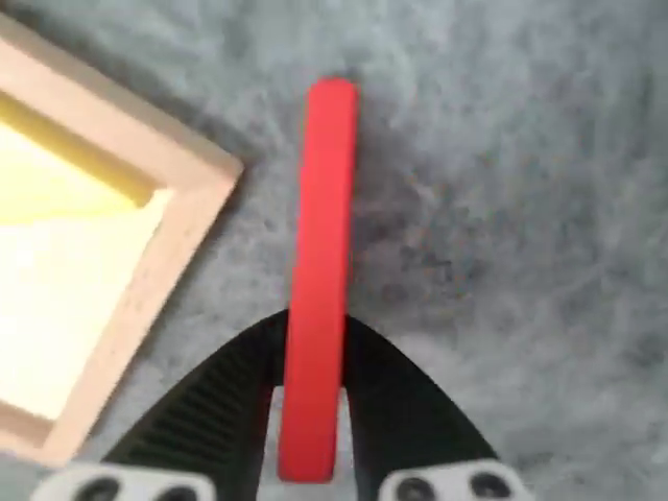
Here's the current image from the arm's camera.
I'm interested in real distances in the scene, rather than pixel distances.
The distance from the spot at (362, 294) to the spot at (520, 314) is four centimetres.
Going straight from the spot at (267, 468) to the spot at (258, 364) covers seven centimetres.
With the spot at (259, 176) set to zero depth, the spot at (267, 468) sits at five centimetres.
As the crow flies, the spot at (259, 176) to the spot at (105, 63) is four centimetres.
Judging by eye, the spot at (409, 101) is nine centimetres from the camera.
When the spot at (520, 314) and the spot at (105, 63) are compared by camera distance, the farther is the spot at (520, 314).
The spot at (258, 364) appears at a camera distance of ten centimetres.
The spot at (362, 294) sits eleven centimetres from the camera.
